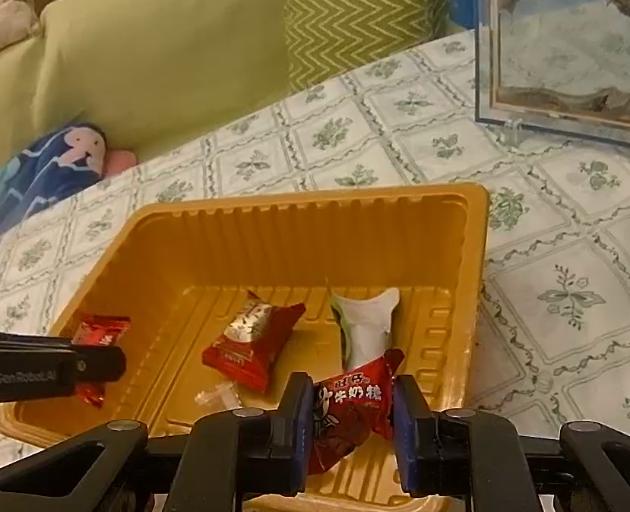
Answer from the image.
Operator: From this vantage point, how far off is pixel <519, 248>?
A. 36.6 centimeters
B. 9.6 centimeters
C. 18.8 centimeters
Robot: A
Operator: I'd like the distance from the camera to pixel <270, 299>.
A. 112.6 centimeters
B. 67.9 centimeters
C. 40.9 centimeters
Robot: C
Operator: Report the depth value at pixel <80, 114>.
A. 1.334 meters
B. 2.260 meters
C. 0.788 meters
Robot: A
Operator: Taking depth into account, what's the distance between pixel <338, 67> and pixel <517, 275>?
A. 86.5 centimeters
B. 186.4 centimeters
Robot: A
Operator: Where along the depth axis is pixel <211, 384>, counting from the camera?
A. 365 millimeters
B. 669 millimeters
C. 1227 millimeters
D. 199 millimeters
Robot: A
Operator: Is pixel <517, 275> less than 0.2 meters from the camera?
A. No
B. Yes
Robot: A
